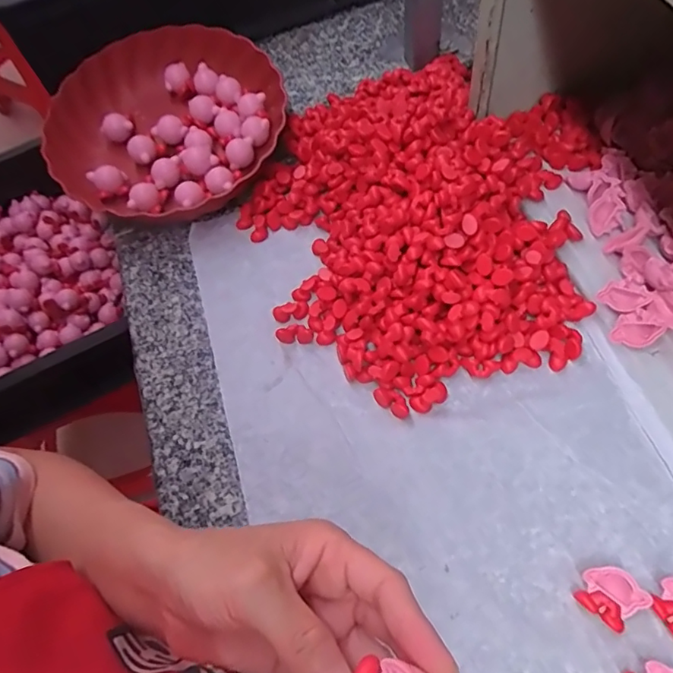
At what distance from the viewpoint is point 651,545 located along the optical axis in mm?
352

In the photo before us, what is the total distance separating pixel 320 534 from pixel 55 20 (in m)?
0.613

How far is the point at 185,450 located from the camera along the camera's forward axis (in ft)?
1.375

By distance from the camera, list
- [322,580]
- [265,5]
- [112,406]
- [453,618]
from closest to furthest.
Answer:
[322,580] < [453,618] < [265,5] < [112,406]

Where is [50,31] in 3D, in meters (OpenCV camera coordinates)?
(-0.319, -0.340, 0.583)

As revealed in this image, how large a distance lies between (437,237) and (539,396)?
0.486 feet

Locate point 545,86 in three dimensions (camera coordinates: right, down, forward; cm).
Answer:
(19.9, -23.8, 49.9)

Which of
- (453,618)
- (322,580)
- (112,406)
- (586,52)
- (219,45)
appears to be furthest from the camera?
(112,406)

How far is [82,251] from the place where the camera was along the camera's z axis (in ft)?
2.575

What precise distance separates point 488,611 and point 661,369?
8.61 inches

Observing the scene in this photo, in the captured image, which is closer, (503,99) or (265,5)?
(503,99)

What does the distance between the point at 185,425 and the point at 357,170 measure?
0.275m

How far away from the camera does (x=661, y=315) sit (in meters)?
0.397

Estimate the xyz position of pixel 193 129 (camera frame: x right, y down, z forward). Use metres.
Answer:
(-0.151, -0.218, 0.551)

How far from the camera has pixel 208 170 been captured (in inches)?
20.77

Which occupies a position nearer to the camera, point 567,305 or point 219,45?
point 567,305

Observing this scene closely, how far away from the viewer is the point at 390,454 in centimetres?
39.6

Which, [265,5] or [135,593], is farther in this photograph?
[265,5]

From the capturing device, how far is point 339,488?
39.1 cm

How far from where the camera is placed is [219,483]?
0.405m

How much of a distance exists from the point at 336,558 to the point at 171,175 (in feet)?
1.421

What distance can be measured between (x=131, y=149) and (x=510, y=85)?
1.256ft

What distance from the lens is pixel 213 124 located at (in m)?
0.560
